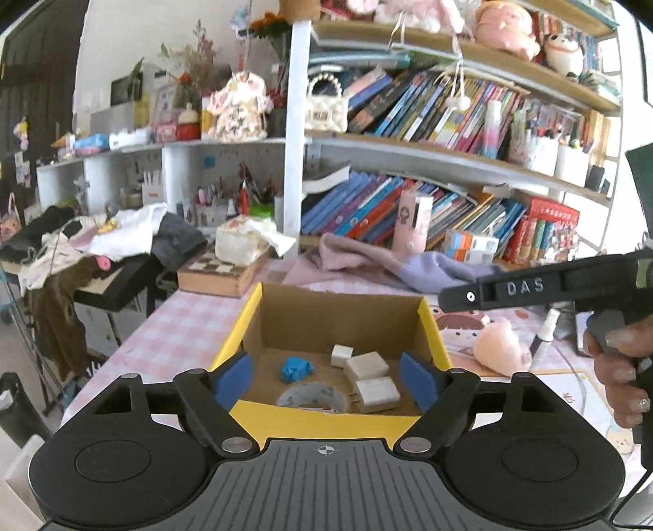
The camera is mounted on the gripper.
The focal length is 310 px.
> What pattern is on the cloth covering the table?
Pink and white checks
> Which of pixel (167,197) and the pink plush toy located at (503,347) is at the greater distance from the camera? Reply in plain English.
It would be pixel (167,197).
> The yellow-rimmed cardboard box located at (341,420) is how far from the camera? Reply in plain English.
Depth: 0.229 meters.
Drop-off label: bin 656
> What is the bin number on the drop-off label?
The drop-off label gives bin number 656.
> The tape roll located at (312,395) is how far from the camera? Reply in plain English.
Its depth is about 0.360 meters.
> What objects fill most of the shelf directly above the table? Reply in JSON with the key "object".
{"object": "books"}
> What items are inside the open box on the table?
White blocks, a small blue object, a grey ring-shaped roll
